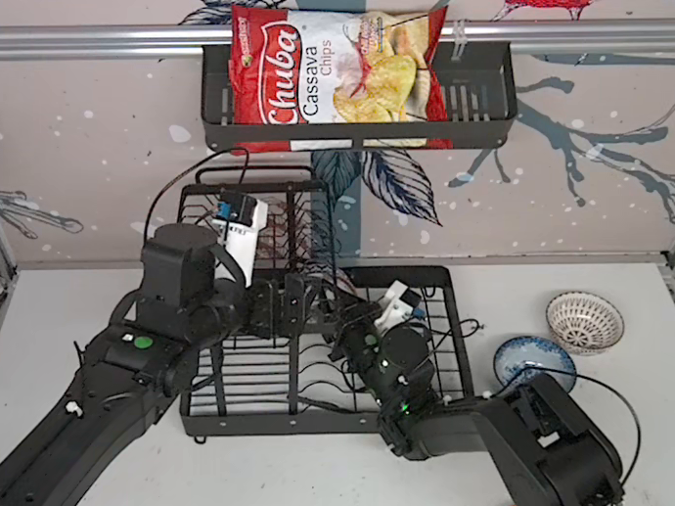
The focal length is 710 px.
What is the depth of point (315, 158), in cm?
115.4
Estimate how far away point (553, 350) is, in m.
1.062
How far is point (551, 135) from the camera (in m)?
1.122
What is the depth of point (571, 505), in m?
0.647
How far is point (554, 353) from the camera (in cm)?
106.2
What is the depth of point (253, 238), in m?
0.735
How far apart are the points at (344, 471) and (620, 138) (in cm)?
68.1
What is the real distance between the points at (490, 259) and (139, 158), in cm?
63.9
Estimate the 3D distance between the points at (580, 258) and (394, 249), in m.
0.340
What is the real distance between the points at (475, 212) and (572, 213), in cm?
16.8
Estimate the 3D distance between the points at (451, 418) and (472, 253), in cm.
57.0
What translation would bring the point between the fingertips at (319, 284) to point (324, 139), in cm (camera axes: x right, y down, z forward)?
0.5, -18.4, -9.3
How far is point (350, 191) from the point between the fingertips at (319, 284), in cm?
24.9
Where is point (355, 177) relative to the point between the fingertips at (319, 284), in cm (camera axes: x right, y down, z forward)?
6.3, -18.6, 15.9
